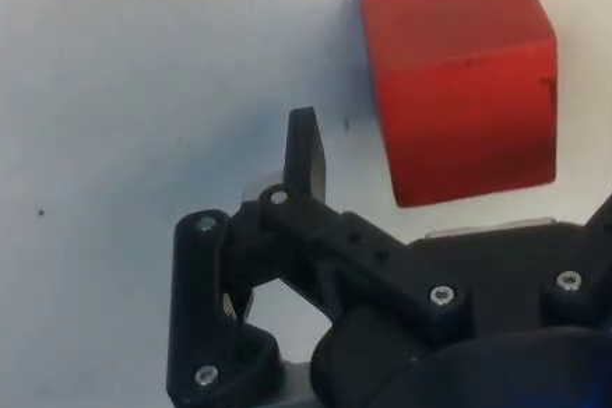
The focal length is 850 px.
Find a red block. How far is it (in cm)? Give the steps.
Location: (461, 78)
Endpoints: (377, 97), (557, 65)
Apparent size = sqrt((557 - 377)^2 + (97 - 65)^2) = 183 px
Actual size ≈ 4.7 cm
Distance from the camera = focal length * actual size / apparent size = 850 * 4.7 / 183 = 21.8 cm
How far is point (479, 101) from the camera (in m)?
0.23
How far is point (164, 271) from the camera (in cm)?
32.8
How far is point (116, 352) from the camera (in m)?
0.36
